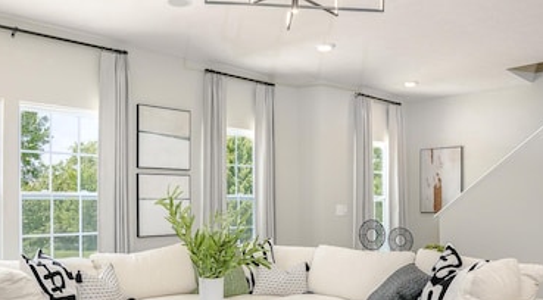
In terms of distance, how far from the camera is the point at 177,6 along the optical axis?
4030mm

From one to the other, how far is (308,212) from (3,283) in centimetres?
422

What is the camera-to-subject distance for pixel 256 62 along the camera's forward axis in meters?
5.76

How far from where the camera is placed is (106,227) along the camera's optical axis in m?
4.58

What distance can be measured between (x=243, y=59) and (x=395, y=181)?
11.0 ft

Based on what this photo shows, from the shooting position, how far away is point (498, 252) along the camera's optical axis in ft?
18.6

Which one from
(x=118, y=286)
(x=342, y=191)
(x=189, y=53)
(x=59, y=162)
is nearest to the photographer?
(x=118, y=286)

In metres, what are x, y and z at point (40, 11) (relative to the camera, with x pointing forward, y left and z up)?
(4.06, 1.81, 1.09)

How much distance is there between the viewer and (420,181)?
26.7 feet

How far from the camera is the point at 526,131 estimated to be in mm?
7081

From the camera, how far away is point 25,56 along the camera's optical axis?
4.26 meters

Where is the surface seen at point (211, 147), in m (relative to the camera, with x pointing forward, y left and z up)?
(5.51, 0.64, 0.02)

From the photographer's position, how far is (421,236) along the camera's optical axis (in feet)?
26.3

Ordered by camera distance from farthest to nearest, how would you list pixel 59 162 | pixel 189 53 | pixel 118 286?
pixel 189 53, pixel 59 162, pixel 118 286

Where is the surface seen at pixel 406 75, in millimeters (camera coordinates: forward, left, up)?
(6502, -1634, 895)

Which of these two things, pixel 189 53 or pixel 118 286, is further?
pixel 189 53

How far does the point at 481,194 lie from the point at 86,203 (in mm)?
4157

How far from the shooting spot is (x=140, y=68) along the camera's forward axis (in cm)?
507

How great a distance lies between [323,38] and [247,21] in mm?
862

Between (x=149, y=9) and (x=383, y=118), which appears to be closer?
(x=149, y=9)

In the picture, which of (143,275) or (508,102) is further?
(508,102)

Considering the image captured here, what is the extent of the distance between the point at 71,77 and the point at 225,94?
177 cm

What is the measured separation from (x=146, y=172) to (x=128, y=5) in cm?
167
